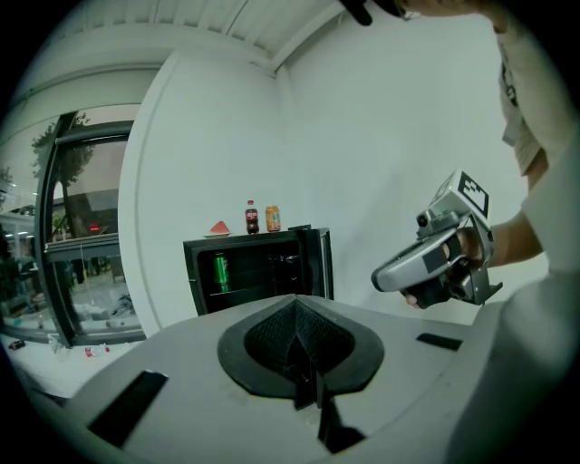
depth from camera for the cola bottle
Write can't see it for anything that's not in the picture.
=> Approx. 60.0 cm.
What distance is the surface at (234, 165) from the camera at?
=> Approx. 65.9 cm.
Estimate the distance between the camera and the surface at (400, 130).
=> Approx. 45.0 cm.
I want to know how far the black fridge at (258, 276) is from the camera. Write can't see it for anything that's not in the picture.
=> Approx. 61.5 cm.
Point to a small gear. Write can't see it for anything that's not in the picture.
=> can't see it
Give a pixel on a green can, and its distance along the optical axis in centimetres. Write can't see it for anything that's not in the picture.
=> (220, 272), 45.2 cm
